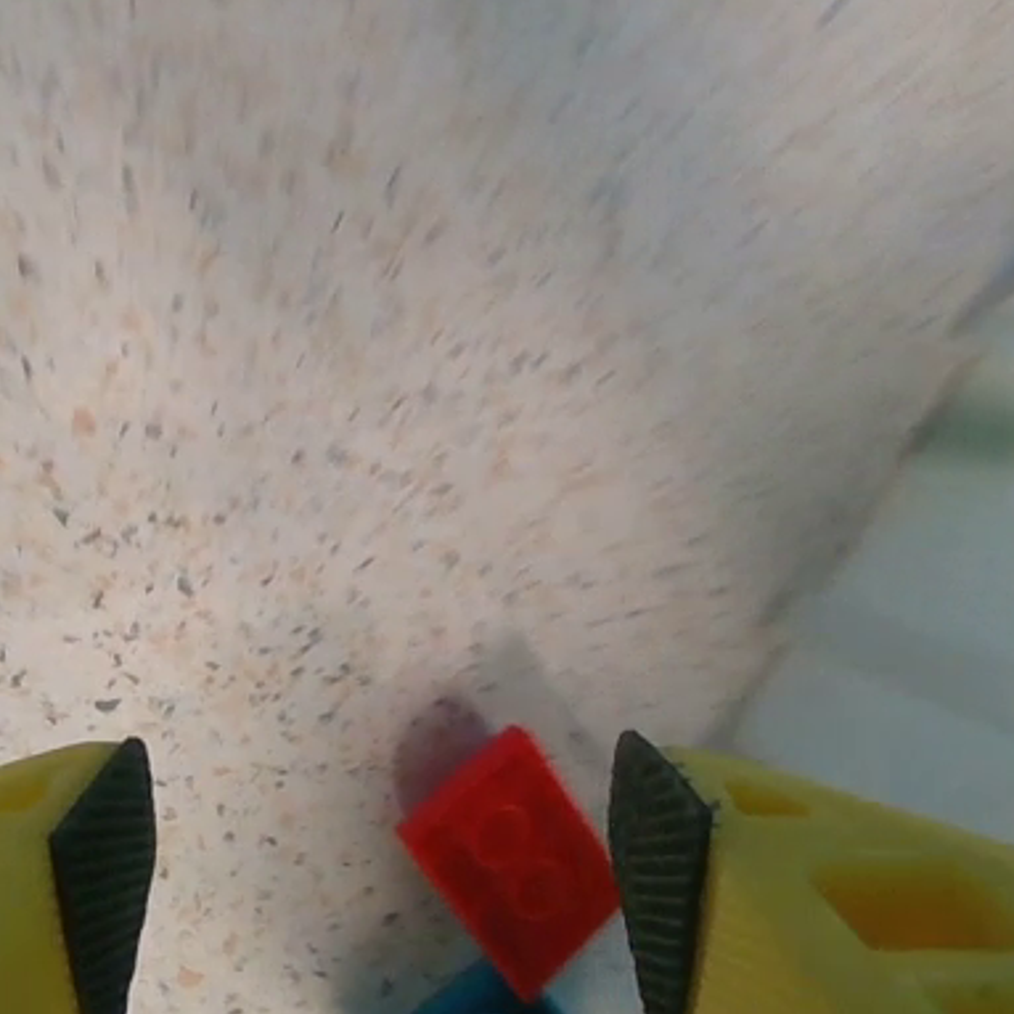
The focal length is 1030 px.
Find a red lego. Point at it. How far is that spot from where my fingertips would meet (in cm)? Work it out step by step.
Where the fingertips would meet: at (384, 798), depth: about 9.3 cm
Red lego: at (504, 843), depth: about 20.0 cm
Ahead = object depth - fingertip depth = 20.0 - 9.3 = 10.7 cm
Right of the fingertips: about 2.5 cm
Down from the fingertips: about 4.8 cm
Distance = sqrt(ahead^2 + right^2 + down^2) = sqrt(10.7^2 + 2.5^2 + 4.8^2) = 12.0 cm
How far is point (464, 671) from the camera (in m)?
0.22
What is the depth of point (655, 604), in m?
0.24
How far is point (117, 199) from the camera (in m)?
0.18
